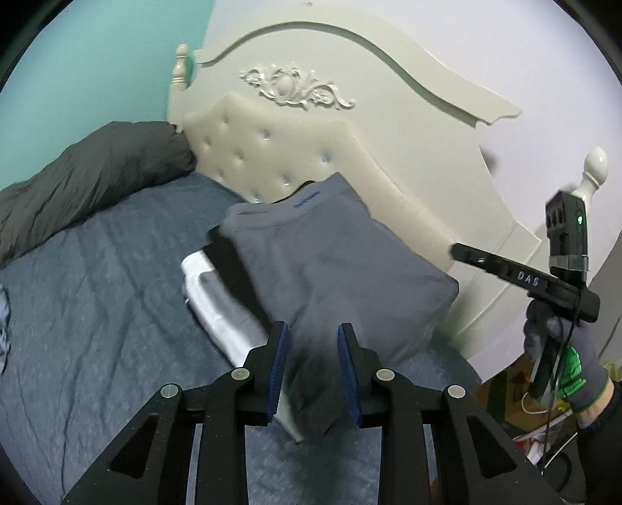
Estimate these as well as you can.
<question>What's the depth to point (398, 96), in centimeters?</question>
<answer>32.9 centimeters.</answer>
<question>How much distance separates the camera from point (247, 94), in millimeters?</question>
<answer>530 millimeters.</answer>
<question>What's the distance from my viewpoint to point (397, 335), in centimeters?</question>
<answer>17.7 centimeters.</answer>
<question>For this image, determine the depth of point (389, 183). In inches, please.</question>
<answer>16.3 inches.</answer>
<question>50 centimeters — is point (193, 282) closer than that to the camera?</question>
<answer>Yes.</answer>
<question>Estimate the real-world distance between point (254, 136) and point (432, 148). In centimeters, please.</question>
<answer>45.5 centimeters.</answer>
